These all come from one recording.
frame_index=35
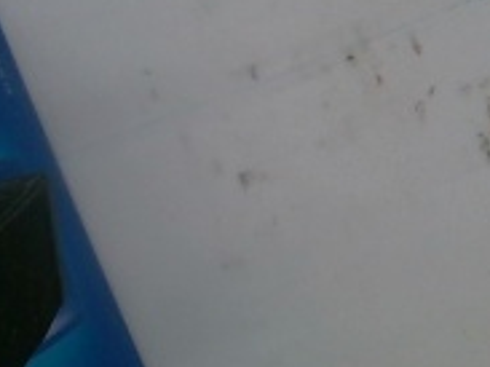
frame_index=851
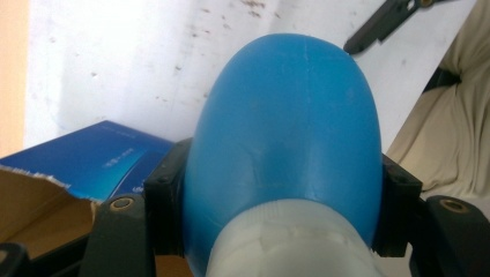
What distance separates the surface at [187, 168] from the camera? 7.9 centimeters
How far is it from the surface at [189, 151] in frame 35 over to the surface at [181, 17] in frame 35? 6.3 centimeters
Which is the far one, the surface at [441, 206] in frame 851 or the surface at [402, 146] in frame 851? the surface at [402, 146] in frame 851
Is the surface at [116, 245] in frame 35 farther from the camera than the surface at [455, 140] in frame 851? no
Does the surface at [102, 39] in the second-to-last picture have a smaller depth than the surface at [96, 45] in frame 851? yes
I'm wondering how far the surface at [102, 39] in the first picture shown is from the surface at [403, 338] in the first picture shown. 20.4 centimeters
